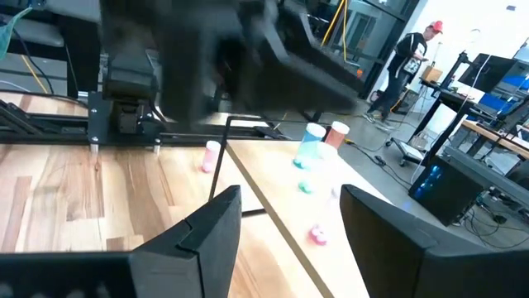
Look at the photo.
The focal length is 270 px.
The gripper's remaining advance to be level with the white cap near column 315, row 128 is 262 mm.
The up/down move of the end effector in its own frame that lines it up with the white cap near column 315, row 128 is 49 mm down.
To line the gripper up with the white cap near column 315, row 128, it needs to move 52 mm to the right.
